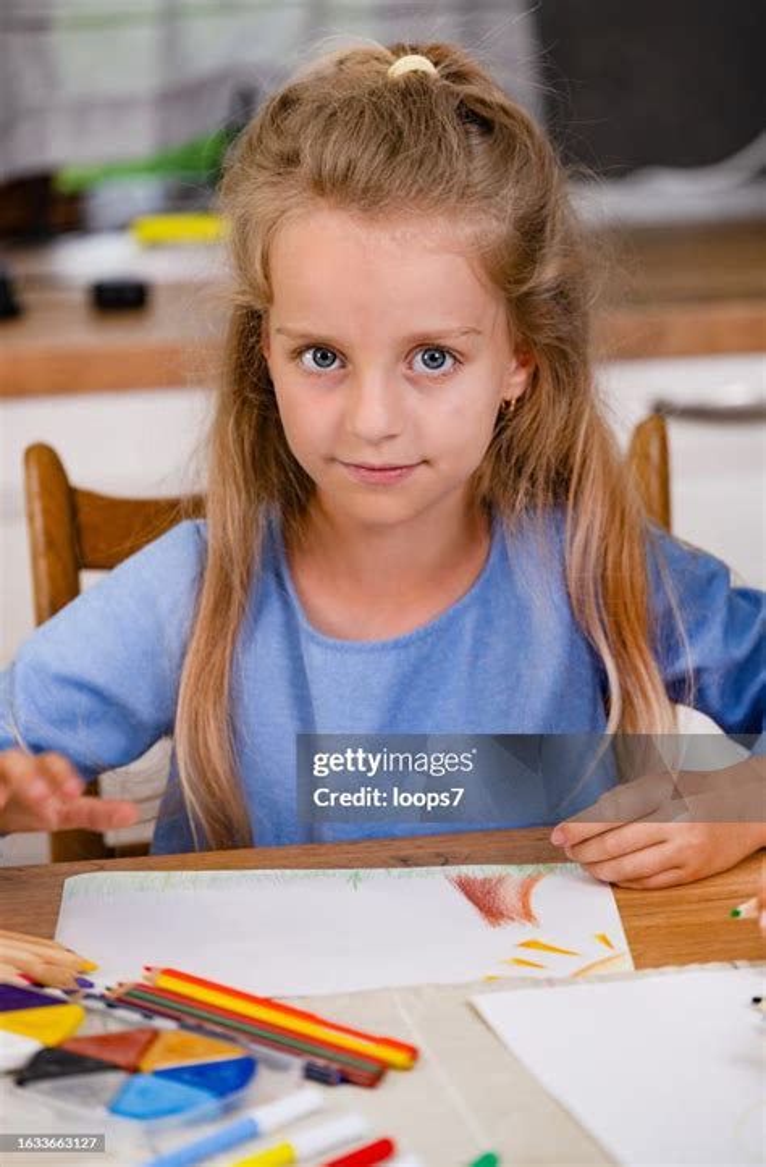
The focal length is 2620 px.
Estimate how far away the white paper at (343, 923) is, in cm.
114.9
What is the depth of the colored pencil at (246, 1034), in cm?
104.4
